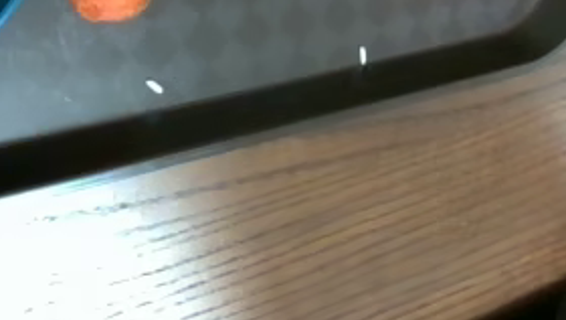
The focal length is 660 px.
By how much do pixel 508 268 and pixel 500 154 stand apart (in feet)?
0.202

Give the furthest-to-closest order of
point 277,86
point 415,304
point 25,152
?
point 415,304
point 277,86
point 25,152

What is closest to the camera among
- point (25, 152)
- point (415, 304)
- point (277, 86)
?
point (25, 152)

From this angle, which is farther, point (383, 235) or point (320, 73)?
point (383, 235)

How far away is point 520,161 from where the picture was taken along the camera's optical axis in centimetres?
31.2

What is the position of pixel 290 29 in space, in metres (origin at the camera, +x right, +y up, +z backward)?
(0.002, 0.047, -0.233)

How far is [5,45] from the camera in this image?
0.192 metres

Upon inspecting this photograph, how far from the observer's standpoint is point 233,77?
230 millimetres

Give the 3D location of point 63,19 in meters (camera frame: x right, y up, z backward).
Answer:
(-0.068, 0.044, -0.197)

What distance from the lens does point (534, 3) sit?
0.923 feet

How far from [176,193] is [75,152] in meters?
0.041

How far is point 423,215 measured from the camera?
29.5 centimetres

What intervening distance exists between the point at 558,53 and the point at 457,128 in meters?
0.054

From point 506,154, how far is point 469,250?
47mm

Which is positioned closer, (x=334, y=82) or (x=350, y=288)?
(x=334, y=82)

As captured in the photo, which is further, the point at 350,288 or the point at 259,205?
the point at 350,288

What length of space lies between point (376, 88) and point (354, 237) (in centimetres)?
6.5

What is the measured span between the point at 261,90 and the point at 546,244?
18.4cm

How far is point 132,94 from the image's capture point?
215 mm

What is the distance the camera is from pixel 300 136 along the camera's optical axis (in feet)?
0.832

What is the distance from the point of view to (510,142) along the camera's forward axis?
30.5cm

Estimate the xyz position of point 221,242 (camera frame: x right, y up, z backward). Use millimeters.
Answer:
(-24, -30, -253)

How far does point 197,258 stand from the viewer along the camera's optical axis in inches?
9.84
